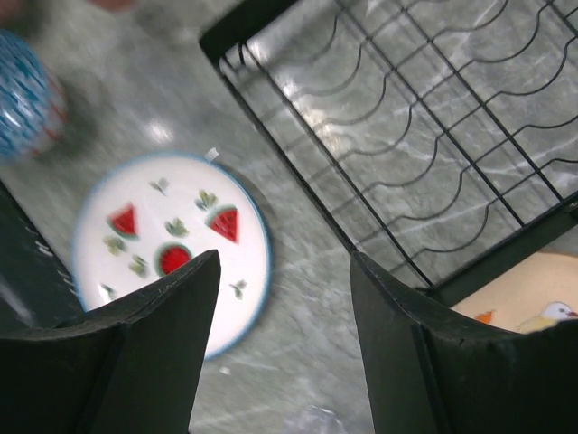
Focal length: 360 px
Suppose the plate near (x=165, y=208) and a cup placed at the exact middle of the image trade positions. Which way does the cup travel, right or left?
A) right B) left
B

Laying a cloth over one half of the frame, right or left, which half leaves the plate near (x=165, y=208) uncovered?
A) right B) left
A

